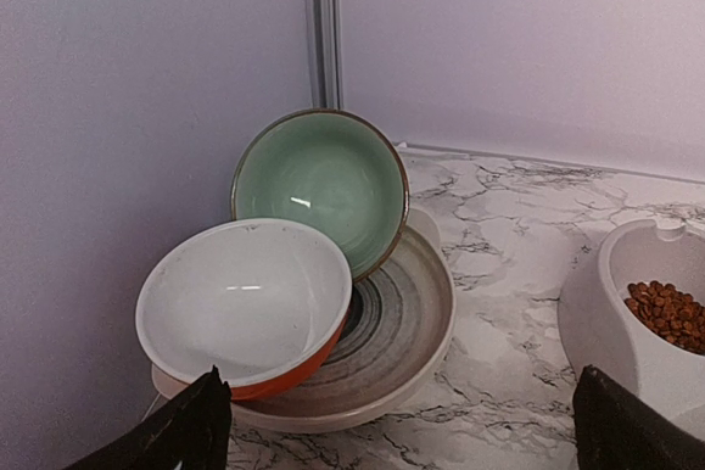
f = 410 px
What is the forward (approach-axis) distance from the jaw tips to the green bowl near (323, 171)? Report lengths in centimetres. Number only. 20.5
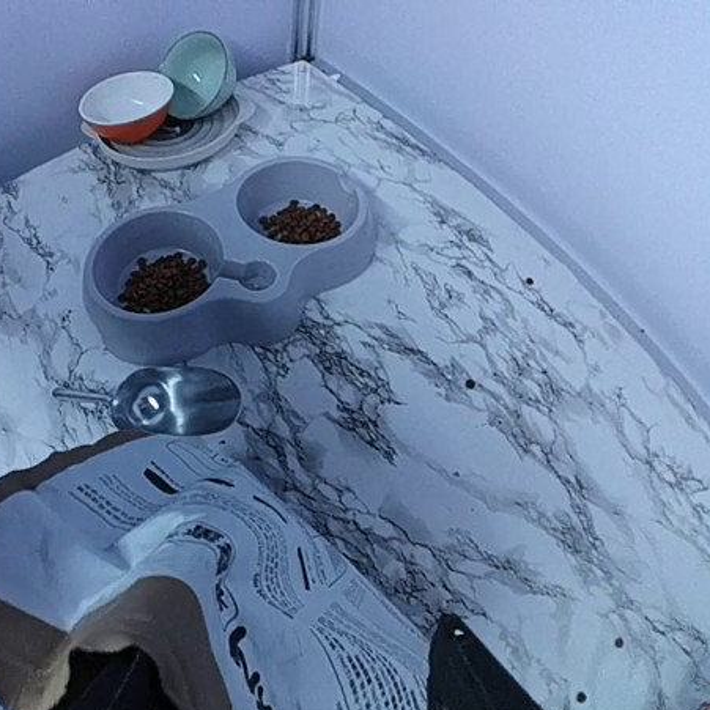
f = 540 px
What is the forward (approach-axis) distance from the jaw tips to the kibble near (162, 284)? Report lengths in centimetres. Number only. 42.7
